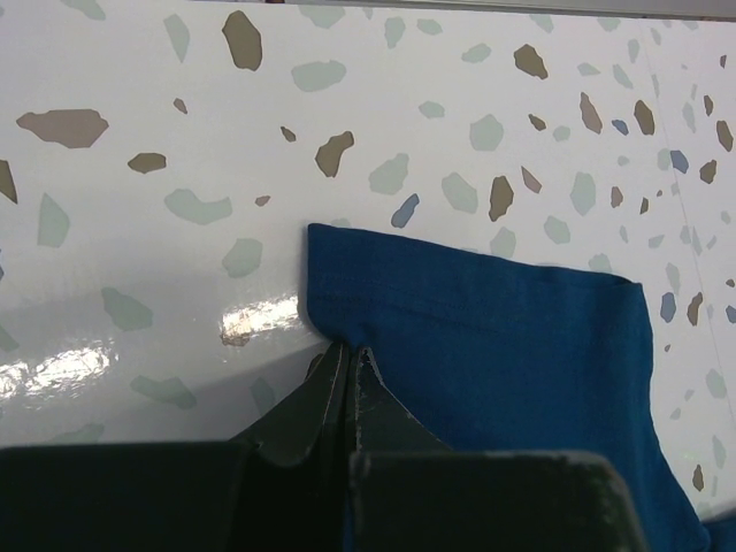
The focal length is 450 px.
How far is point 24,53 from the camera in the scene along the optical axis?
0.124m

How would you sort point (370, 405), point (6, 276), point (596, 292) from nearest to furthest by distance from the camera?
point (370, 405) → point (6, 276) → point (596, 292)

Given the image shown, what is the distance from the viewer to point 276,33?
0.507 feet

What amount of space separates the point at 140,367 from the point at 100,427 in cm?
1.9

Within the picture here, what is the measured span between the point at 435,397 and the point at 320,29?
0.463 ft

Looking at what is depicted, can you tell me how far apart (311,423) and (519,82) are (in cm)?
17.9

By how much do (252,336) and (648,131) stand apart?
224mm

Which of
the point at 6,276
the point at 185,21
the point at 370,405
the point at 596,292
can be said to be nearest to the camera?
the point at 370,405

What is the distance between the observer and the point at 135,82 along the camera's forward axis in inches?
5.31

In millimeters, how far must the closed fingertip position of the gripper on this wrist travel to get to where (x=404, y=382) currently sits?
26

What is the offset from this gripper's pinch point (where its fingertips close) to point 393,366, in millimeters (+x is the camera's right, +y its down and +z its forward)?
(15, 6, 12)

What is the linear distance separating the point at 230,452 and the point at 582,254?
0.661 ft

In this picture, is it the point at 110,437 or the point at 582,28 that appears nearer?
the point at 110,437

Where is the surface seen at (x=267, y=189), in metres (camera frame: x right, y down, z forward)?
(-0.036, -0.030, 0.148)

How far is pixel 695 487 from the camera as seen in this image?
220 mm

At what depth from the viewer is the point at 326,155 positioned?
15.8 cm

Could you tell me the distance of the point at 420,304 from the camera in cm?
16.6

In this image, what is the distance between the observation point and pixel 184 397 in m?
0.132

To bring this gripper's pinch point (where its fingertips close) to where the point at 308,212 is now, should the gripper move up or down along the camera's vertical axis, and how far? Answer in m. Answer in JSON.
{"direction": "up", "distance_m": 0.047}

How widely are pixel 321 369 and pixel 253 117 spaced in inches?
3.45

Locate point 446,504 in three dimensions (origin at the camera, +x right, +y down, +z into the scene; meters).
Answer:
(0.005, 0.016, 0.031)

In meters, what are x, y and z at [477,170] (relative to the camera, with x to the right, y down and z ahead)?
(0.042, -0.045, 0.184)

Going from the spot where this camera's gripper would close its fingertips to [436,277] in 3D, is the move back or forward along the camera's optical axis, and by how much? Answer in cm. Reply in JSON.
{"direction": "forward", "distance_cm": 2.1}

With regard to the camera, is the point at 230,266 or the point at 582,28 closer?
the point at 230,266

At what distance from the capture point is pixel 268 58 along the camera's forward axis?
0.153 m

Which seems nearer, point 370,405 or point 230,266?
point 370,405

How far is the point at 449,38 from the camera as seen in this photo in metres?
0.185
